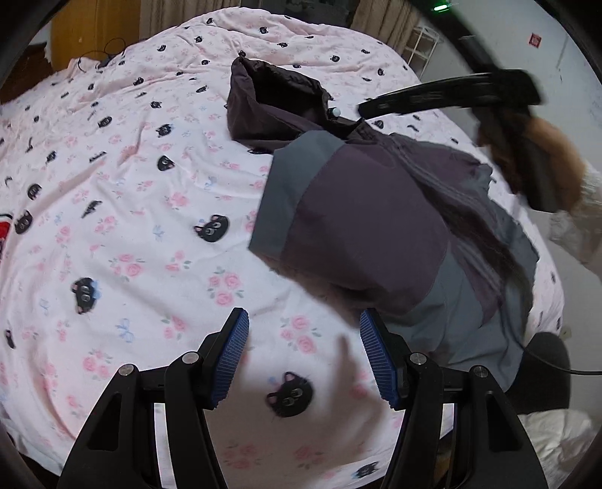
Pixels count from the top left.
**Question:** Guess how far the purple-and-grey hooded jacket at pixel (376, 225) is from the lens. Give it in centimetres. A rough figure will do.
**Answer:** 13 cm.

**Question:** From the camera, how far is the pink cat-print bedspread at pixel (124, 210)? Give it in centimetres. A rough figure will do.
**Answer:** Depth: 18 cm.

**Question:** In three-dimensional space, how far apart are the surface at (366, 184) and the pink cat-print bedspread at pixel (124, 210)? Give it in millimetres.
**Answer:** Around 224 mm.

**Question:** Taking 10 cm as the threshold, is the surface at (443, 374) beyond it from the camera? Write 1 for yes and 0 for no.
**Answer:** 0

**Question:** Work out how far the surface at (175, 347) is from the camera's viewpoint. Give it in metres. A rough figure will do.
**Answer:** 0.13 m.

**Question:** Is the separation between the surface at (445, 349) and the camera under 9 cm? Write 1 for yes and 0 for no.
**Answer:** 0

